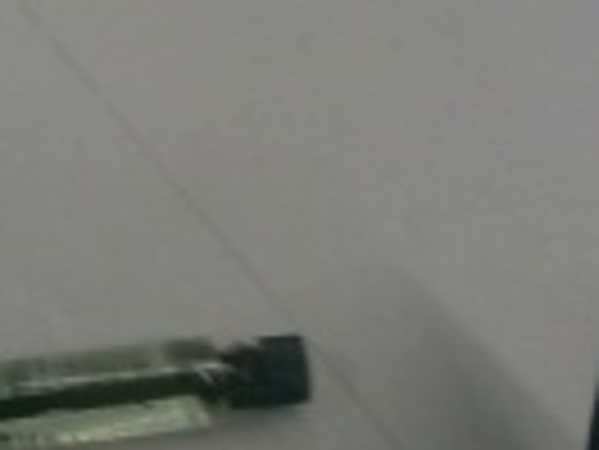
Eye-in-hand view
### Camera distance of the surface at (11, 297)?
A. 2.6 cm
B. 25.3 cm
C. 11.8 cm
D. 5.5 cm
C.

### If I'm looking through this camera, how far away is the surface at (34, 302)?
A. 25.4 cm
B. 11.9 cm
B.

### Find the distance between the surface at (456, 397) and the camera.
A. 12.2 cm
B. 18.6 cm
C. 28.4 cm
A.

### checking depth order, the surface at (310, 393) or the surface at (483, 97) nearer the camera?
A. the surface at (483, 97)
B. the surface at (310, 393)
B.

